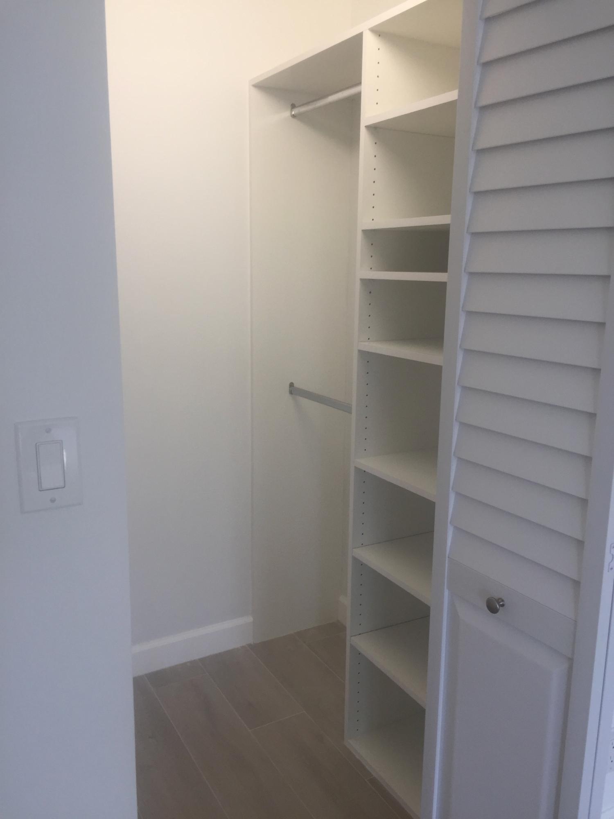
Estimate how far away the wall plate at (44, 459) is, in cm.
91.2
